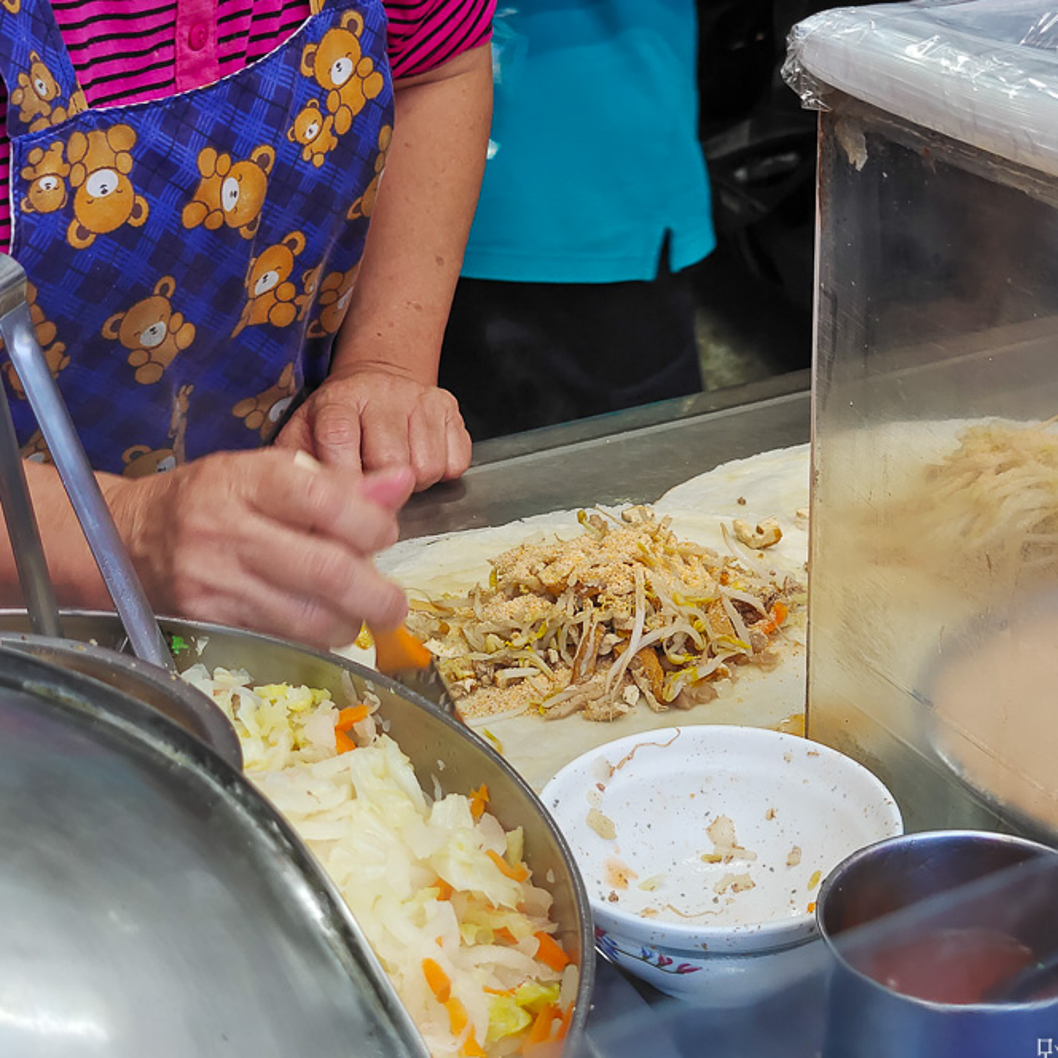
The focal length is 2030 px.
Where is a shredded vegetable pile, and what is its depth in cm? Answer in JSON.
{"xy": [603, 622], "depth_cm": 106.9}
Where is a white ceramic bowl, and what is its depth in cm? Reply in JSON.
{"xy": [677, 850], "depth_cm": 87.1}
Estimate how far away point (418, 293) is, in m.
1.266
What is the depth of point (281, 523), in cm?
80.8
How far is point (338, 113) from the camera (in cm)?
110.8
